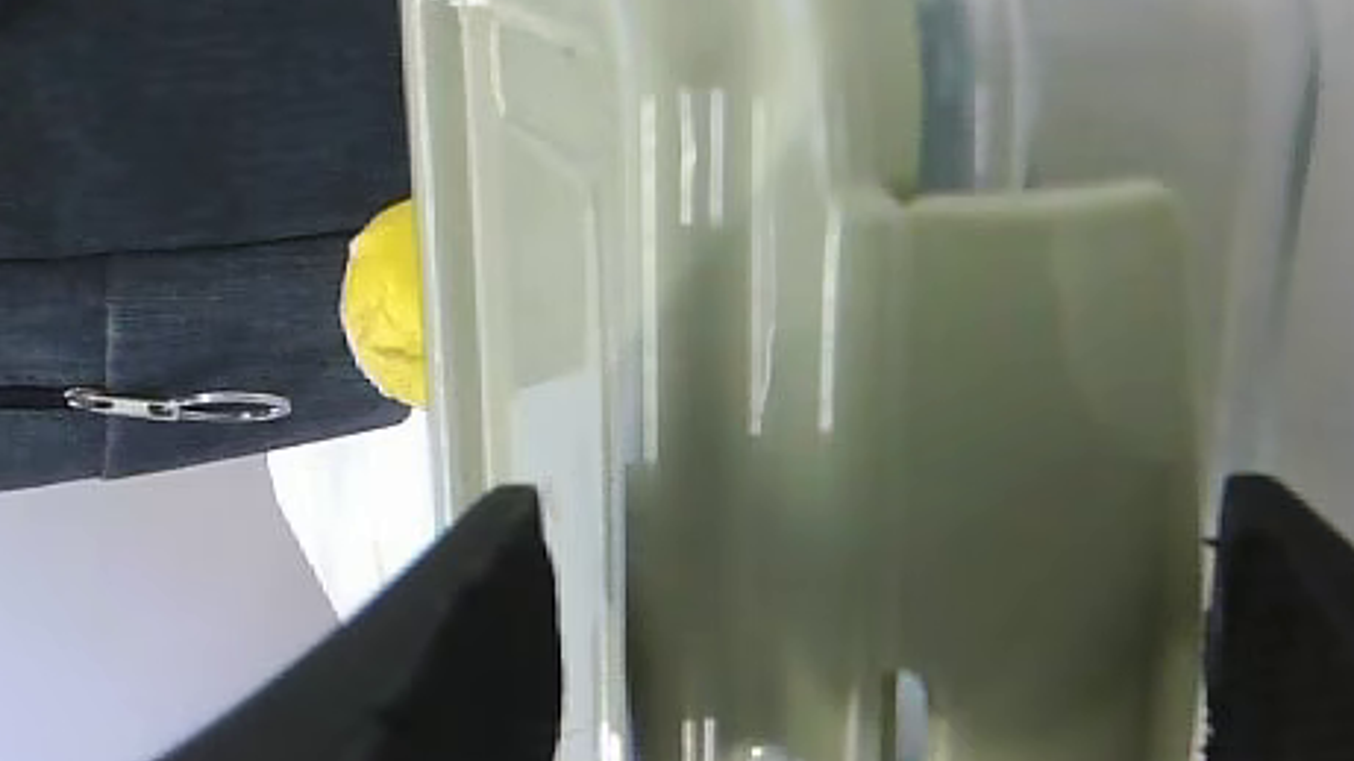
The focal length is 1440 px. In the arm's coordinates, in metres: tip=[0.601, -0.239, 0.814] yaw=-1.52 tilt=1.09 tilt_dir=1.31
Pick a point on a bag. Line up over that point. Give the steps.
Bag: at (171, 110)
Where the gripper would land: (874, 577)
Offset right in the image ≈ -0.283 m
Offset up in the image ≈ 0.030 m
Image right, in the arm's axes = (cos(yaw), sin(yaw)) = (cos(-1.52), sin(-1.52)) = (0.051, -0.999)
Image up, in the arm's axes = (-sin(yaw), cos(yaw)) = (0.999, 0.051)
Move = offset right · image right + offset up · image up = -0.283 · (0.051, -0.999) + 0.030 · (0.999, 0.051) = (0.016, 0.284) m
New position = tip + move = (0.601, -0.239) + (0.016, 0.284) = (0.617, 0.045) m
Length of the move = √(0.016² + 0.284²) = 0.284 m
Already lined up (within 0.02 m)? 0.284 ≥ 0.02, so no
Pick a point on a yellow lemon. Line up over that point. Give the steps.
Yellow lemon: at (383, 301)
Where the gripper would land: (874, 577)
Offset right in the image ≈ -0.198 m
Offset up in the image ≈ -0.005 m, after correcting for the viewing angle (in raw pixels, the point is above the landing spot)
Image right, in the arm's axes = (cos(yaw), sin(yaw)) = (cos(-1.52), sin(-1.52)) = (0.051, -0.999)
Image up, in the arm's axes = (-sin(yaw), cos(yaw)) = (0.999, 0.051)
Move = offset right · image right + offset up · image up = -0.198 · (0.051, -0.999) + (-0.005) · (0.999, 0.051) = (-0.015, 0.198) m
New position = tip + move = (0.601, -0.239) + (-0.015, 0.198) = (0.586, -0.041) m
Length of the move = √((-0.015)² + 0.198²) = 0.199 m
Already lined up (within 0.02 m)? 0.199 ≥ 0.02, so no
